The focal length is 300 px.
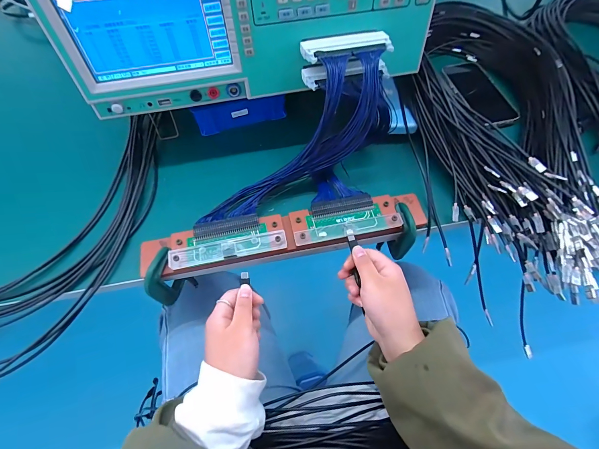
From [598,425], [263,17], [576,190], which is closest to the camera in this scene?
[263,17]

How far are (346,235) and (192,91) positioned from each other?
260 mm

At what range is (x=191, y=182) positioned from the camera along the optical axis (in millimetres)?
437

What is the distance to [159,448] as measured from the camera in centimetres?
25.7

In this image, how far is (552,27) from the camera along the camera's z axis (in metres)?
0.534

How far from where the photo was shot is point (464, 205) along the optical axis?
1.331ft

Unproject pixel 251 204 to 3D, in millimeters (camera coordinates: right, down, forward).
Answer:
(-62, -26, 387)

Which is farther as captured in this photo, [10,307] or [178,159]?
[178,159]

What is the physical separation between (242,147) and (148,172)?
153 millimetres

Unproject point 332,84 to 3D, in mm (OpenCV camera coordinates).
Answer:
(37, -155, 330)

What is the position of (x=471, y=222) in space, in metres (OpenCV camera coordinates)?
(0.233, -0.003, 0.404)

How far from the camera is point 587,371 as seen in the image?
1.216 m

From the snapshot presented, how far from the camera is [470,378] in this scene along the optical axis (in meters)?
0.282

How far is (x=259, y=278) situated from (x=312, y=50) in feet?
2.655

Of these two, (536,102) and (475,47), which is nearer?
(536,102)

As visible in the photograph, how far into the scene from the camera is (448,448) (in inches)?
10.26

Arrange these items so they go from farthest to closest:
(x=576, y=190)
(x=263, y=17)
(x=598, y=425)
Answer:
(x=598, y=425) > (x=576, y=190) > (x=263, y=17)

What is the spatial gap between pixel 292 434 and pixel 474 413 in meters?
0.209

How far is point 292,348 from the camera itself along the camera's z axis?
0.997m

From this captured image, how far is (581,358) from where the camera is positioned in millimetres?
1232

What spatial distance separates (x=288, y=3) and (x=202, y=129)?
0.218 metres

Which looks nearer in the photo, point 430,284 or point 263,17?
point 263,17

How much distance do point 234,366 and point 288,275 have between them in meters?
0.769
